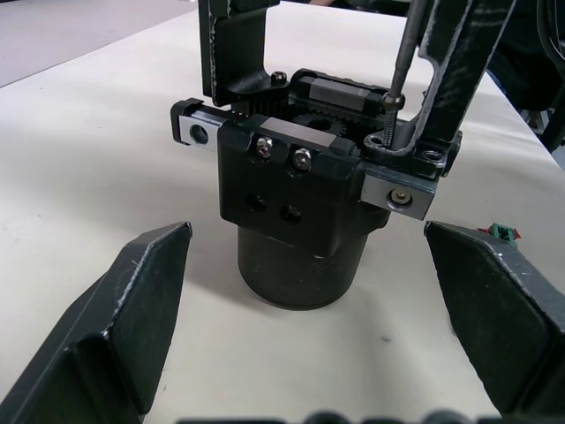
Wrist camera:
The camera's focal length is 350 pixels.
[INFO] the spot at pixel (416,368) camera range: 4.2 inches
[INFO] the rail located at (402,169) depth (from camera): 3.3 inches
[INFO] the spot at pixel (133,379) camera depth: 2.5 inches
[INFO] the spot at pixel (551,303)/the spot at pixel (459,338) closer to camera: The spot at pixel (551,303)
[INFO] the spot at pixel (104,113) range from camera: 8.7 inches
